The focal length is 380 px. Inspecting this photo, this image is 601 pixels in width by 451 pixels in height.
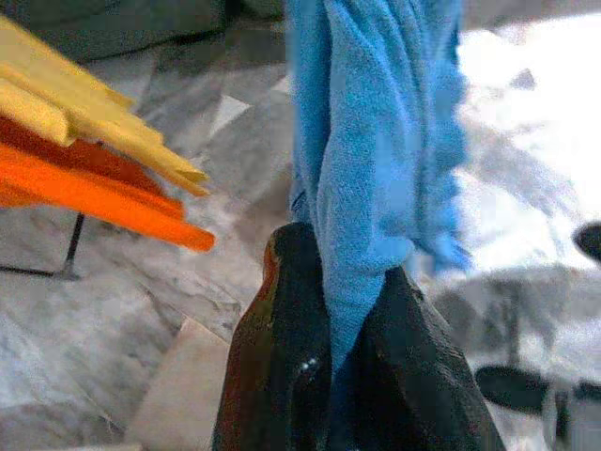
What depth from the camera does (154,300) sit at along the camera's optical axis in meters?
0.925

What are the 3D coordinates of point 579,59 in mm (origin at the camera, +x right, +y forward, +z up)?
(565, 773, 340)

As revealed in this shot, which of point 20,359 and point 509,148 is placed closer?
point 509,148

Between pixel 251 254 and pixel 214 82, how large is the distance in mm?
488

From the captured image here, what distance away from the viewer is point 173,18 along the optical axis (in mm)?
936

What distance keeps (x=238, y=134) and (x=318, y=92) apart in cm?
91.6

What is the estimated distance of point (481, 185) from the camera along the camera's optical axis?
0.751 metres

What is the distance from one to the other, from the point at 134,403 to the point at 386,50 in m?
1.004

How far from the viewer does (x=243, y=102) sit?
97.1 cm

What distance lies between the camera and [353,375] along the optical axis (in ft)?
0.217

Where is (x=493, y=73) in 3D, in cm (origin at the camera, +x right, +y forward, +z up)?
(40.8, 81.2, 32.7)

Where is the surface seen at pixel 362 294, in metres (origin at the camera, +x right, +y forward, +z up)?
(0.010, 0.063, -0.011)

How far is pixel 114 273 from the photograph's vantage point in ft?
3.233

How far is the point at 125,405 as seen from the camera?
883 millimetres

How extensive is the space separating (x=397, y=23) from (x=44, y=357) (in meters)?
1.215

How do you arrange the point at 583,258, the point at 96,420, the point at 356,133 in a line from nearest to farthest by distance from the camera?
the point at 356,133 → the point at 583,258 → the point at 96,420

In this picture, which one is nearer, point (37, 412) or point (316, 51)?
point (316, 51)

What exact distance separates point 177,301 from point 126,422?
295mm

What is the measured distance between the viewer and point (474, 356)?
0.676 metres

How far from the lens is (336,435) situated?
69 mm

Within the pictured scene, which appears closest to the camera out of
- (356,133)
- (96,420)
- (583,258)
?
(356,133)

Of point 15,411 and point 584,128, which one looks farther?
point 15,411

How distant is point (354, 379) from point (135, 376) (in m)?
0.974
